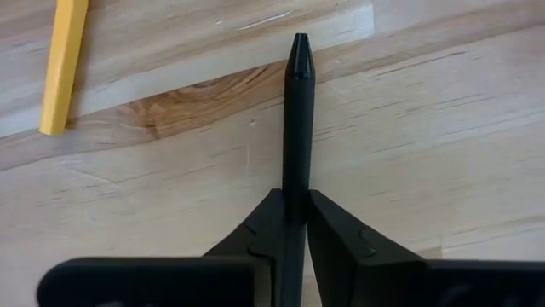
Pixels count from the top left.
### The dark stick at pixel (298, 88): nearer than 0.03m to the end effector's fingertips? Write 1 for yes and 0 for no.
0

### Estimate how far from the lens the yellow pencil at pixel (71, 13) is.
0.080m

### Is the yellow pencil rightward of where the gripper currently is? Write 1 for yes and 0 for no.
0

### Tell me the up/down offset of the yellow pencil relative to the end effector's line of sight in the wrist image.
0.067m up

